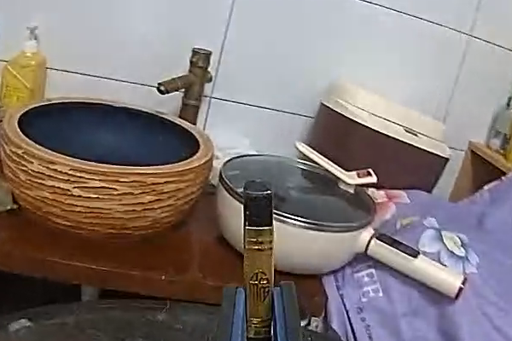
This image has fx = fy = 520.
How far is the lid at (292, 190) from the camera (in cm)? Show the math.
Actual size ≈ 27.9 cm
Edges: (220, 169), (374, 215)
Size in pixels = sqrt((374 - 220)^2 + (215 - 169)^2) = 161 px
Distance from the camera = focal length * actual size / size in pixels = 520 * 27.9 / 161 = 90.1 cm
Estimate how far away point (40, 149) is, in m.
0.749
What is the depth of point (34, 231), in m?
0.800
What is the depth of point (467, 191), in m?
1.325
